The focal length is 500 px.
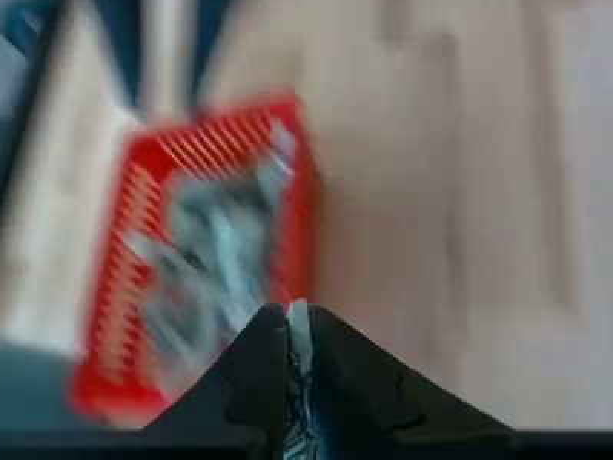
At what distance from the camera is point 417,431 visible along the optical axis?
58 millimetres

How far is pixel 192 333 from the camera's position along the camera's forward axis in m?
0.249

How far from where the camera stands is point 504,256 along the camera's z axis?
0.742 feet

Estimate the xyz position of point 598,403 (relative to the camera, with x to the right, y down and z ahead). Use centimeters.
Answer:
(10.6, 6.4, 19.3)

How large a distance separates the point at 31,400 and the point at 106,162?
19.3 centimetres

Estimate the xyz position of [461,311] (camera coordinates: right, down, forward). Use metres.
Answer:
(0.067, 0.036, 0.225)

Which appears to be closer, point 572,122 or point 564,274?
point 564,274

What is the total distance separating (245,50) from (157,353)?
0.215 metres

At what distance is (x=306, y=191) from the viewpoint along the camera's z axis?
22.8 cm

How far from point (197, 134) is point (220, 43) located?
11.0 cm

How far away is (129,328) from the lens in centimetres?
25.4

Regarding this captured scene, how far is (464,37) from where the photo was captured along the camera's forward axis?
27.6cm

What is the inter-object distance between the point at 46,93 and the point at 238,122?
11.30 inches

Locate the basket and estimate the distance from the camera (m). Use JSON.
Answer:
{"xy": [200, 251], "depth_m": 0.255}

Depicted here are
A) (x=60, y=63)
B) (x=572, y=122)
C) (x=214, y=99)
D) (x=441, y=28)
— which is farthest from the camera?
(x=60, y=63)

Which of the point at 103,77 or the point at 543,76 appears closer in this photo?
the point at 543,76

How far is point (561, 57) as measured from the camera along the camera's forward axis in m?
0.250

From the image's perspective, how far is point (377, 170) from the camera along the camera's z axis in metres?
0.268
